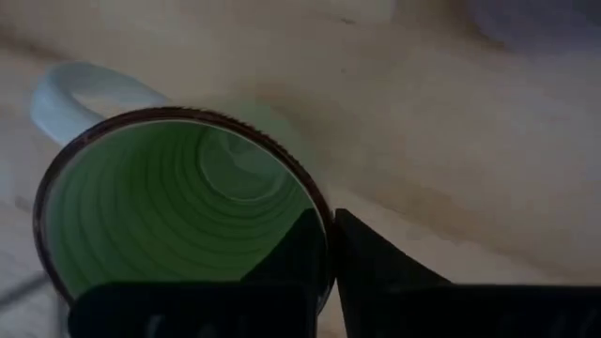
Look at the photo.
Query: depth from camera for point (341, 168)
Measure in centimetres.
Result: ~18.6 cm.
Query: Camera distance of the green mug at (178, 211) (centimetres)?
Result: ~13.7 cm.
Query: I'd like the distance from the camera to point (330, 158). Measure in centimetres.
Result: ~18.6 cm.
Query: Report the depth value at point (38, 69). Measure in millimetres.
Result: ~215 mm.
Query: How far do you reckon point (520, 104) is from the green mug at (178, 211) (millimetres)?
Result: ~176 mm.
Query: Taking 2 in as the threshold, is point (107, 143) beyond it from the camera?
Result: Yes.
